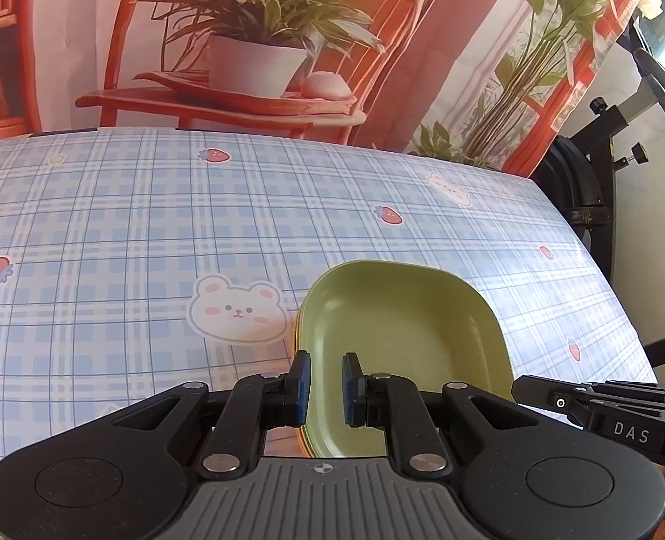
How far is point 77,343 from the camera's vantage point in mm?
169

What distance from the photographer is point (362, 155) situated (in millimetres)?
414

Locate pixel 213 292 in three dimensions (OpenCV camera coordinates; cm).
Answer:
(-8.0, 1.5, 22.9)

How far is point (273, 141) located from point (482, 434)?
366 mm

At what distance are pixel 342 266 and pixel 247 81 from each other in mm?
371

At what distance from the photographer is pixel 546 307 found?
1.185 ft

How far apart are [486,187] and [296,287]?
376 mm

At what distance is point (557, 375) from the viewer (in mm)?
301

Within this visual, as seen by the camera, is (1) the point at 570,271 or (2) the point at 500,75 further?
(2) the point at 500,75

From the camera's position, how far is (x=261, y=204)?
296mm

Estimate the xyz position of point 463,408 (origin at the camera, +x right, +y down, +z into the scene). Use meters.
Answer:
(0.033, 0.035, 0.079)

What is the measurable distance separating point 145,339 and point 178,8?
15.52 inches

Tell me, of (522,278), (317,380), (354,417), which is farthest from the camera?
(522,278)

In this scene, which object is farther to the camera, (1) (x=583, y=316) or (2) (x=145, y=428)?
(1) (x=583, y=316)

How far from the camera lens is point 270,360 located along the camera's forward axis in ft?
0.704

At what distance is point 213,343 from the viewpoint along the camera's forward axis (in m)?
0.208

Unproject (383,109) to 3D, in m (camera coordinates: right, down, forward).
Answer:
(0.091, -0.282, 0.569)

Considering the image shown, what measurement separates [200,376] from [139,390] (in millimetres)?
38

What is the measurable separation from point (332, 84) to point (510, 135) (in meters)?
0.444

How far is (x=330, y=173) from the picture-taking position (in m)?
0.360

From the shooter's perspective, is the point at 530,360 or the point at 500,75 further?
the point at 500,75

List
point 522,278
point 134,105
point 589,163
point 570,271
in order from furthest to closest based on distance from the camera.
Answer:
point 589,163, point 570,271, point 134,105, point 522,278

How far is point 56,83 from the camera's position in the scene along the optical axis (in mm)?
312
